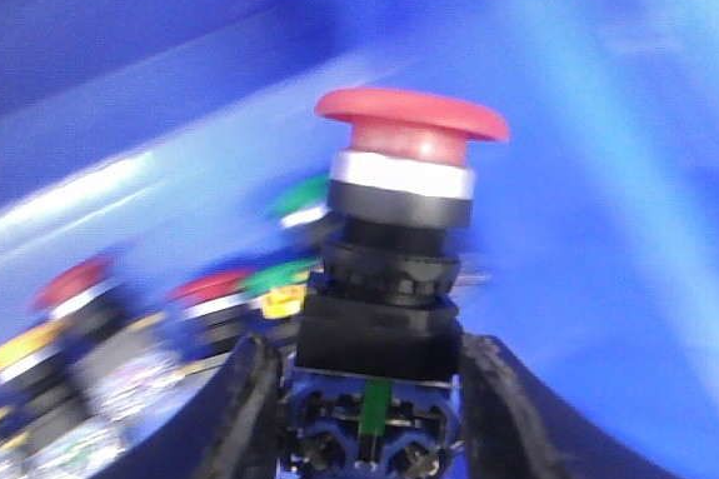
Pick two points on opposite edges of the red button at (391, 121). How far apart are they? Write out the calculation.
True size ≈ 3.6 cm
Opposite edges: (315, 110), (508, 140)
Size in pixels = sqrt((508 - 315)^2 + (140 - 110)^2) = 195 px
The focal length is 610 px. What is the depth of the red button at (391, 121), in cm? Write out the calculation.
Depth = focal length * true size / size in pixels = 610 * 3.6 / 195 = 11.3 cm
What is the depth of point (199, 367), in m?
0.297
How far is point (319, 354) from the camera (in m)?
0.112
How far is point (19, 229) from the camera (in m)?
0.326
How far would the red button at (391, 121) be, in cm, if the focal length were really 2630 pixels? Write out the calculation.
Depth = focal length * true size / size in pixels = 2630 * 3.6 / 195 = 48.6 cm
